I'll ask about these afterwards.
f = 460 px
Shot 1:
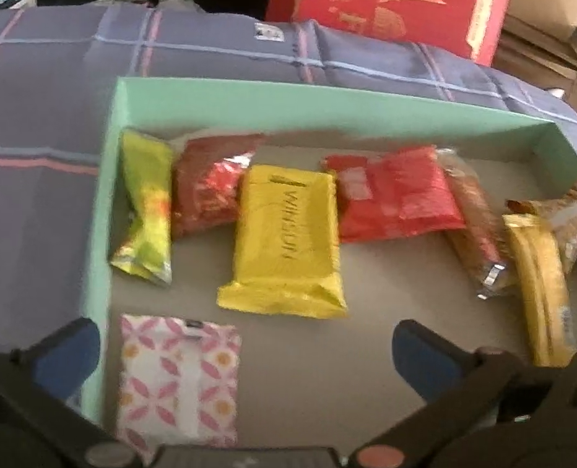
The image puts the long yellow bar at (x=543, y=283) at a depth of 28 cm.
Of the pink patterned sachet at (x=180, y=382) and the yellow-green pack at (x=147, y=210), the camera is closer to the pink patterned sachet.
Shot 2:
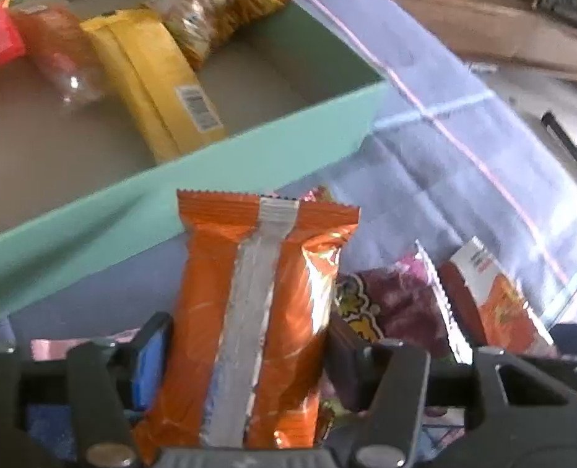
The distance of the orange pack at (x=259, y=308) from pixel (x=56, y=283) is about 12 cm.
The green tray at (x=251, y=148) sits 20 cm from the camera.
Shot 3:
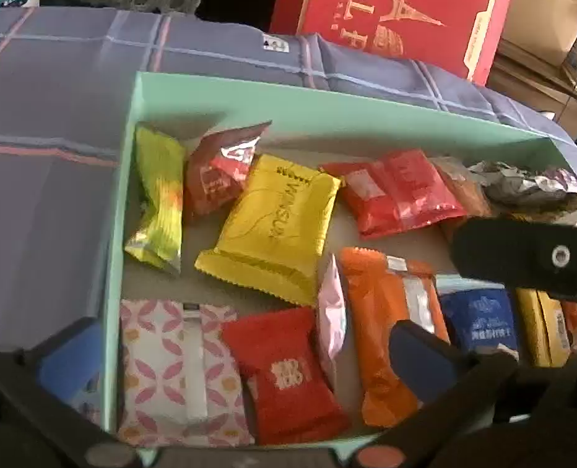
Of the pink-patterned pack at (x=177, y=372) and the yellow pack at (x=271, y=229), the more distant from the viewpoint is the yellow pack.
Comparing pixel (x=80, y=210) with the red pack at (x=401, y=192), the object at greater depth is the red pack at (x=401, y=192).
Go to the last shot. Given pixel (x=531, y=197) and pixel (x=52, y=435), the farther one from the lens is pixel (x=531, y=197).
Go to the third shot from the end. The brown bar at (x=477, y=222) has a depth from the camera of 30 cm.
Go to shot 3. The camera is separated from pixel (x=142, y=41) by 41 cm.
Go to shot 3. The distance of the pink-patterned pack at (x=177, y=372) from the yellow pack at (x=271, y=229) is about 10 cm.
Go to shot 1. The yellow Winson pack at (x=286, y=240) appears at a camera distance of 27 cm.
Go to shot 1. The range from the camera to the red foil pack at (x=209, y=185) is 27 cm.
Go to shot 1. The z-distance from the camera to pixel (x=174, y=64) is 39 cm.
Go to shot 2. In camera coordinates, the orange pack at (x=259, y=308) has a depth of 12 cm.
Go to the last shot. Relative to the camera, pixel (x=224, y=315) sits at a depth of 25 cm.
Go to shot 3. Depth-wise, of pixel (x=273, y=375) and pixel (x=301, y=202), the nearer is pixel (x=273, y=375).
